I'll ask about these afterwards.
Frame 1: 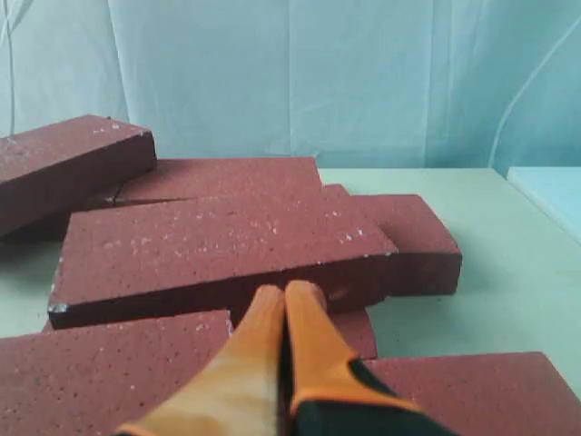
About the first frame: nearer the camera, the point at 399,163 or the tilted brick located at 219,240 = The tilted brick located at 219,240
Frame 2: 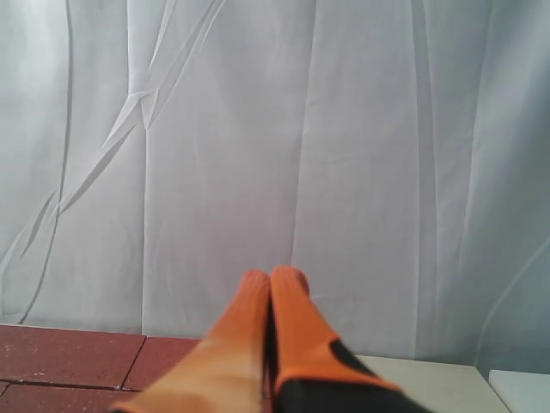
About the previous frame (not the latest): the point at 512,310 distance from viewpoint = 426 mm
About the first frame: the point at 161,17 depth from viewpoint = 616 mm
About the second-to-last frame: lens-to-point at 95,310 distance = 286 mm
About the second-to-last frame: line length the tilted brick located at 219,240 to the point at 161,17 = 410 mm
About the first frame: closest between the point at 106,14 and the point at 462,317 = The point at 462,317
